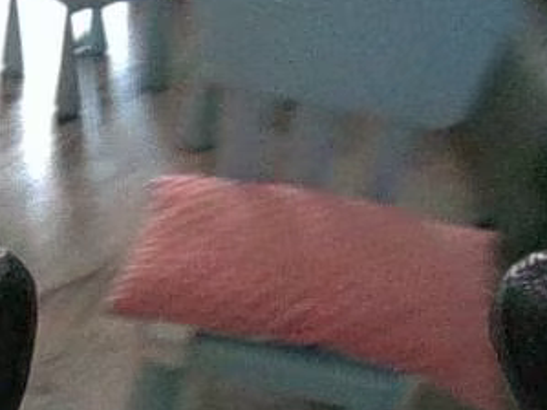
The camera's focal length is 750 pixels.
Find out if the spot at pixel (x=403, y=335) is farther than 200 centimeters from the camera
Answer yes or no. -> no
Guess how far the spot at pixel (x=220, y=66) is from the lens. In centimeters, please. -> 87.2 centimeters
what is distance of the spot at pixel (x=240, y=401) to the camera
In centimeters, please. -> 104.6 centimeters
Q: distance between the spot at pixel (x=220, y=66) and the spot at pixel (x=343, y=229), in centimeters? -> 23.5 centimeters
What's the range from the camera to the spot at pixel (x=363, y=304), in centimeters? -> 75.7 centimeters
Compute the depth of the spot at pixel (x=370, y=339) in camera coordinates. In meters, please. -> 0.744 meters
